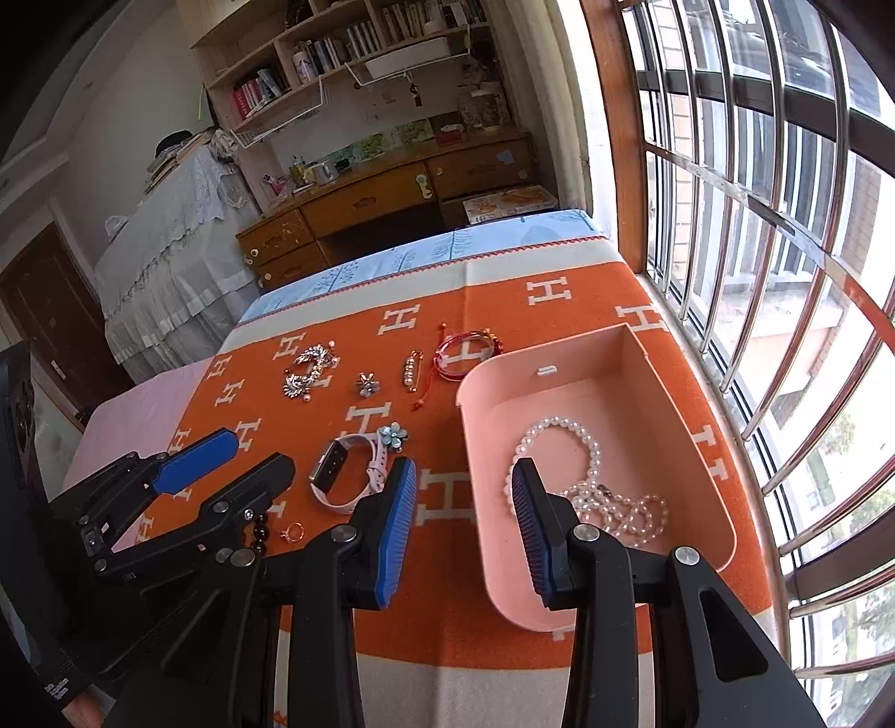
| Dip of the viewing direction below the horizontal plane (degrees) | 42 deg |
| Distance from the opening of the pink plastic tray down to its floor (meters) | 0.043 metres |
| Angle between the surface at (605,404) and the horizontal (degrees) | 2 deg |
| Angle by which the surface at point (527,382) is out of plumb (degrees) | 1 deg |
